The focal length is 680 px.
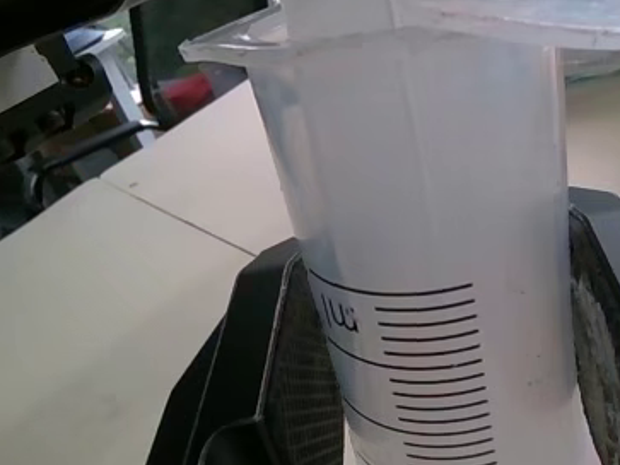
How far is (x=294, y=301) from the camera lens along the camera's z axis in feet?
0.274

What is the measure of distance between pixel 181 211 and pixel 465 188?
0.431 metres

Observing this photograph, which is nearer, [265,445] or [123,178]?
[265,445]

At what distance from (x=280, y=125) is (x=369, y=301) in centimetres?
2.3

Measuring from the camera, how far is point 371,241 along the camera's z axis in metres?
0.076

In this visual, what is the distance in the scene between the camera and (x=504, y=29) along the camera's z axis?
64 millimetres

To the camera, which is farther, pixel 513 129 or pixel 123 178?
pixel 123 178

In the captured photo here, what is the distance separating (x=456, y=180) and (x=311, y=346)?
1.14 inches

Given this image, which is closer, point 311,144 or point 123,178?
point 311,144

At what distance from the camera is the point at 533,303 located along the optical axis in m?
0.079

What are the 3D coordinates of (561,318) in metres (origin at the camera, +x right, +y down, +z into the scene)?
(0.031, 0.011, 0.082)

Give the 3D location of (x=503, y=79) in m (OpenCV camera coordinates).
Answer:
(0.020, -0.016, 0.068)

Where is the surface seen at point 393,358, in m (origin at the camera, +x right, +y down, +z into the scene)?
(0.010, 0.015, 0.083)

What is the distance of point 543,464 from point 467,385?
0.019 m

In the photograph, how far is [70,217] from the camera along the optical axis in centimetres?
55.7

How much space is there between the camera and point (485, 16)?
0.063 meters

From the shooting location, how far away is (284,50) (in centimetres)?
7.1

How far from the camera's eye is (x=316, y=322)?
0.091 meters

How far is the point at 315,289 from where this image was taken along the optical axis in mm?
87
